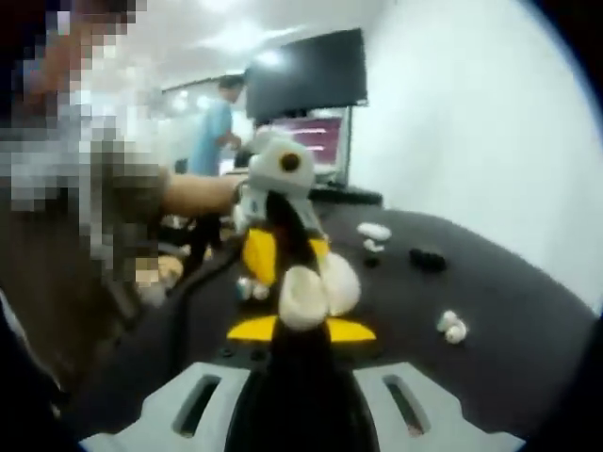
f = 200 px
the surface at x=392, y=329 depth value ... 130 mm
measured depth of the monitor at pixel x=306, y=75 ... 649 mm
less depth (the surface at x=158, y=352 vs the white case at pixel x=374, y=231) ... The surface at x=158, y=352
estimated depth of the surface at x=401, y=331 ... 126 mm
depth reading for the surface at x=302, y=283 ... 130 mm
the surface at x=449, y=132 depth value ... 594 mm
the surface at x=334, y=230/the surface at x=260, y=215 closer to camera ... The surface at x=260, y=215
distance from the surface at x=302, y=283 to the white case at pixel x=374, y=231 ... 257 mm
